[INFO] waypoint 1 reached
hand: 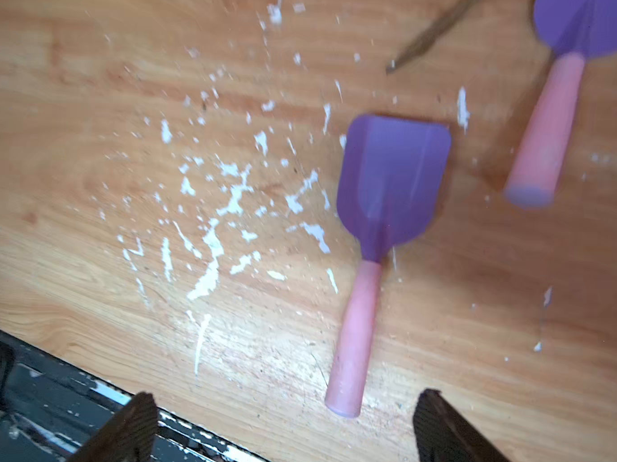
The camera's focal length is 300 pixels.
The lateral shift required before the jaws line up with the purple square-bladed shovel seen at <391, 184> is 7.9 centimetres to the right.
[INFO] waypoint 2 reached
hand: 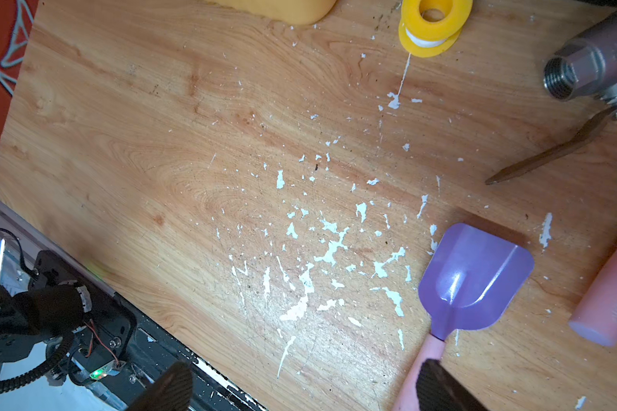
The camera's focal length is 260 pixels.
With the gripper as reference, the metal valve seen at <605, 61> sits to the right.
